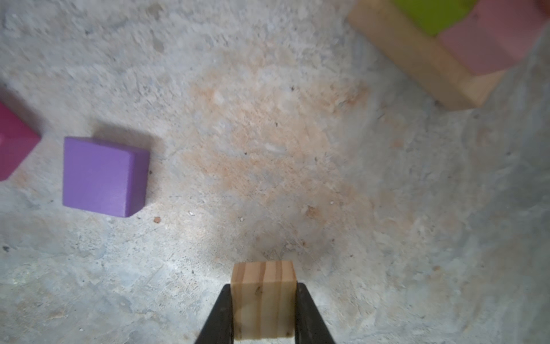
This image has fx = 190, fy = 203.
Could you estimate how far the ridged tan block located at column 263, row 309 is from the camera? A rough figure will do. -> ~9 centimeters
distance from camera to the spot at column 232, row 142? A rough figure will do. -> ~10 centimeters
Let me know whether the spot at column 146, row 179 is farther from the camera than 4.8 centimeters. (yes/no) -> yes
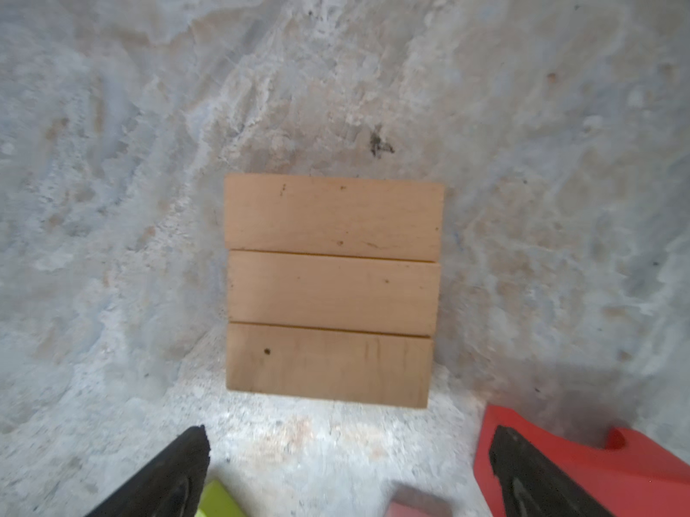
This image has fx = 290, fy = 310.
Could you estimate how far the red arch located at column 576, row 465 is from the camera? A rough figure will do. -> ~9 centimeters
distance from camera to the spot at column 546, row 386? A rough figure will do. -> ~11 centimeters
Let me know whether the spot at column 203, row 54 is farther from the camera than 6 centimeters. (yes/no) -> yes
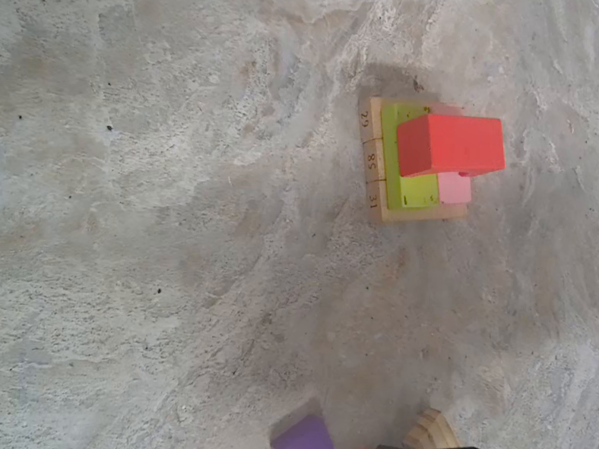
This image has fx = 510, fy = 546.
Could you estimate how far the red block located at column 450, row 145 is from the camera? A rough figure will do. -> ~29 centimeters
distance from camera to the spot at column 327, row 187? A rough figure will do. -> ~31 centimeters
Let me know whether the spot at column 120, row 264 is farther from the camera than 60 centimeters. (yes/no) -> no
